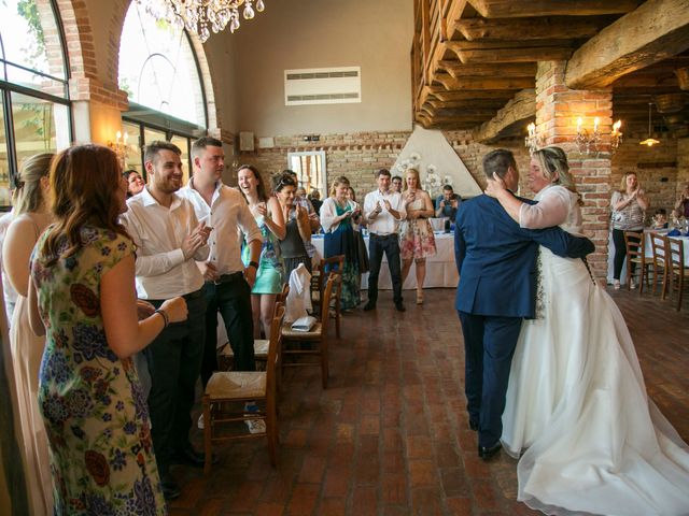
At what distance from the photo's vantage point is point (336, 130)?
13.4 metres

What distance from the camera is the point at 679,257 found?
238 inches

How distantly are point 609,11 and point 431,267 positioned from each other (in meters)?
4.29

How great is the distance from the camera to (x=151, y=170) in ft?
8.12

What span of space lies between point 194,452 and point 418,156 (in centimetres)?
1126

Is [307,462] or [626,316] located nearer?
[307,462]

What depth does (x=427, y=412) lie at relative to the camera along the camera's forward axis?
11.1 feet

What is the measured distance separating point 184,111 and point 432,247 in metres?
7.49

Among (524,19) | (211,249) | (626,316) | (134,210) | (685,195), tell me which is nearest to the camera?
(134,210)

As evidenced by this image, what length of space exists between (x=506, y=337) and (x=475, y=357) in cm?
35

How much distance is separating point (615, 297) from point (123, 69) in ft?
27.9

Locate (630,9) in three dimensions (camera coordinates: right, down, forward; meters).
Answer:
(2.28, -1.99, 4.07)

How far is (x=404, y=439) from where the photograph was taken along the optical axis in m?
3.01

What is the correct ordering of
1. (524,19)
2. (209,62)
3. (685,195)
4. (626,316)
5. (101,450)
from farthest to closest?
1. (209,62)
2. (685,195)
3. (626,316)
4. (524,19)
5. (101,450)

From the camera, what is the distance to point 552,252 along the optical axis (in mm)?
2584

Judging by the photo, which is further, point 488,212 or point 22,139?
point 22,139

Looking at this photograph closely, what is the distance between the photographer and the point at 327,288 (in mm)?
3744

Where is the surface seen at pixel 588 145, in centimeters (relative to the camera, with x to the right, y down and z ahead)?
(263, -121, 550)

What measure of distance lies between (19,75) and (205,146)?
5.05 metres

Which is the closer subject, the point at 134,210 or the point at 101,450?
the point at 101,450

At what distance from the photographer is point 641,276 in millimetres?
7066

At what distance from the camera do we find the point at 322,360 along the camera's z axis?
12.7 ft

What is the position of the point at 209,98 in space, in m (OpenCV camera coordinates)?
(-3.19, -3.78, 12.05)
